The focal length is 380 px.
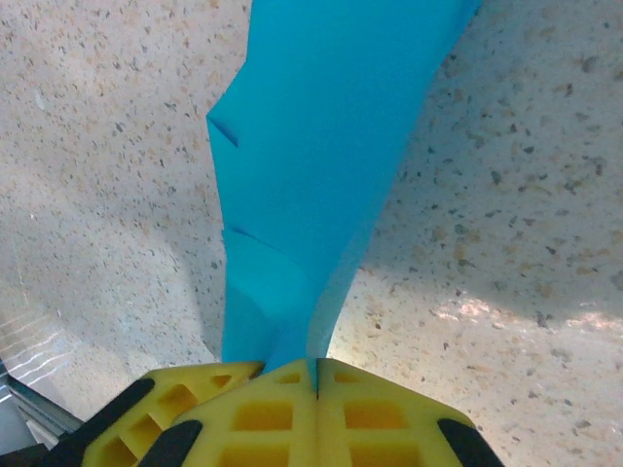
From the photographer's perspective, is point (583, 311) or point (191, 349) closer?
point (583, 311)

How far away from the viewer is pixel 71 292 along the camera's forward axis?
0.279 m

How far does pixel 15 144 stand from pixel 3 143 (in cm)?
2.0

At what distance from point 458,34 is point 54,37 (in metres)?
0.179

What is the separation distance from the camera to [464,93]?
0.282 ft

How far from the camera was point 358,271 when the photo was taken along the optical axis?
12.2cm

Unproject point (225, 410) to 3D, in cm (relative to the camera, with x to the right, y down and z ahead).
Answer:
(-1.6, 3.1, 6.8)

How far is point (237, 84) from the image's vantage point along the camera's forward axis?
119 millimetres

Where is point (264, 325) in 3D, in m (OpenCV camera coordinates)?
(-0.019, 0.035, 0.151)

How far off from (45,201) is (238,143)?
19.1cm

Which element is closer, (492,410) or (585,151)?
(585,151)

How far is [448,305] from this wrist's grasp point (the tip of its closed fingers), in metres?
0.043

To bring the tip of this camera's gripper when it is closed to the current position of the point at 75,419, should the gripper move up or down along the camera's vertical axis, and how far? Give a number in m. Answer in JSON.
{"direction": "down", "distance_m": 0.172}

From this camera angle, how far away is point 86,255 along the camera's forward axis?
23.9cm

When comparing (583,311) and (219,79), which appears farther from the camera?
(219,79)

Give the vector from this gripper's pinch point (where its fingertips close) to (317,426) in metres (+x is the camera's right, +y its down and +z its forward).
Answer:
(-0.001, -0.003, -0.031)

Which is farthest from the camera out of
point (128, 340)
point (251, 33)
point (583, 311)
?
point (128, 340)

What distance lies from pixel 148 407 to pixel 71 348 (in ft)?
0.876

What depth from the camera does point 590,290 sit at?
0.086 metres

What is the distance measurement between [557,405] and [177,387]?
0.114m

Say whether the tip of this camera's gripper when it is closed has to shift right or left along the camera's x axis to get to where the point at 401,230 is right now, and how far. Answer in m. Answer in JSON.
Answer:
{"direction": "right", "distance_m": 0.024}

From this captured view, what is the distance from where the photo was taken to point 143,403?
0.123m

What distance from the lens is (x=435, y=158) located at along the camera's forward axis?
0.311 ft

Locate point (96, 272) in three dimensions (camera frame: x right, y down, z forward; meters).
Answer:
(-0.136, 0.022, 0.239)

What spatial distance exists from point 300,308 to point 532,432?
8.0 centimetres

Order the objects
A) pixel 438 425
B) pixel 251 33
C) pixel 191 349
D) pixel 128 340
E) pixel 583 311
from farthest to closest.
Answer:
1. pixel 128 340
2. pixel 191 349
3. pixel 251 33
4. pixel 583 311
5. pixel 438 425

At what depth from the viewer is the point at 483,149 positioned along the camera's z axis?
88mm
